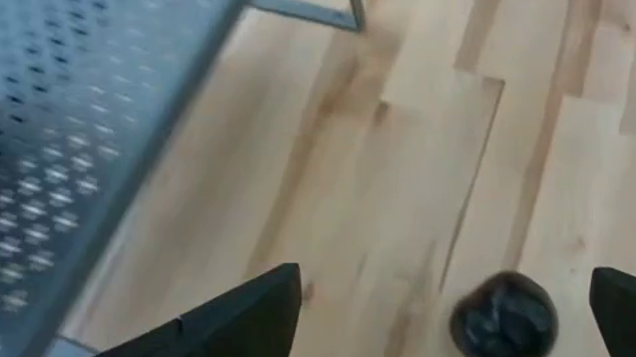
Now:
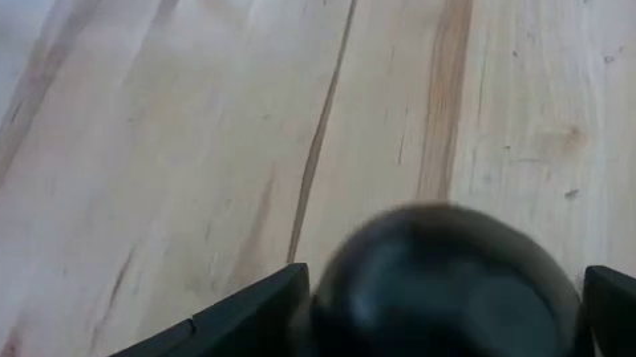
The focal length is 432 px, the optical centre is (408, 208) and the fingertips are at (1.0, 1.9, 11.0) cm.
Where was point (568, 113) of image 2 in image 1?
[580, 231]
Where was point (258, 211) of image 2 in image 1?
[429, 248]
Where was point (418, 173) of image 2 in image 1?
[509, 243]
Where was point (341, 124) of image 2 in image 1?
[474, 211]
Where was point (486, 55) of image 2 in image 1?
[548, 192]
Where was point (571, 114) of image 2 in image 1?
[581, 232]
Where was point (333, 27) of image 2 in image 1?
[473, 157]
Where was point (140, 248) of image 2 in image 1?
[370, 254]
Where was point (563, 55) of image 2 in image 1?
[583, 202]
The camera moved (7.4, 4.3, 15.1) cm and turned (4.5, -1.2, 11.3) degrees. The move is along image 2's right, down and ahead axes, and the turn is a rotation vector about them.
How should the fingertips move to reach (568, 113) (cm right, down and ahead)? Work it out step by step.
Match in image 1: (580, 231)
Lens distortion: small
Corrected for the turn = (580, 231) rotated by (-4.5, 1.2, -11.3) degrees = (596, 230)
Disparity in y = 230 - 113 = 117 px
Pixels from centre = 230 - 208 = 22 px
Depth = (focal length * move down - pixels from centre * move ahead) / disparity = (432 * 4.3 - 22 * 15.1) / 117 = (1857.6 - 332.2) / 117 = 1525.4 / 117 = 13.0 cm
Right of the camera = (x - centre x) * depth / focal length = (568 - 408) * 13.0 / 432 = 4.8 cm
Down from the camera = (y - centre y) * depth / focal length = (113 - 208) * 13.0 / 432 = -2.9 cm
From the fingertips = (right, down, depth) - fingertips = (4.8, -2.9, 13.0) - (1.0, 1.9, 11.0) = (3.8, -4.8, 2.0) cm
Between the fingers? no
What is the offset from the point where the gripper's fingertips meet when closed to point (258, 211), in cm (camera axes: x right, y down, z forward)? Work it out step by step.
Match in image 1: (429, 248)
Lens distortion: small
Corrected for the turn = (429, 248) rotated by (-4.5, 1.2, -11.3) degrees = (449, 277)
Disparity in x = 449 - 258 = 191 px
Pixels from centre = 449 - 408 = 41 px
Depth = (focal length * move right - pixels from centre * move ahead) / disparity = (432 * 7.4 - 41 * 15.1) / 191 = (3196.8 - 619.1) / 191 = 2577.7 / 191 = 13.5 cm
Right of the camera = (x - centre x) * depth / focal length = (258 - 408) * 13.5 / 432 = -4.7 cm
Down from the camera = (y - centre y) * depth / focal length = (211 - 208) * 13.5 / 432 = 0.1 cm
From the fingertips = (right, down, depth) - fingertips = (-4.7, 0.1, 13.5) - (1.0, 1.9, 11.0) = (-5.7, -1.8, 2.5) cm
Between the fingers? no
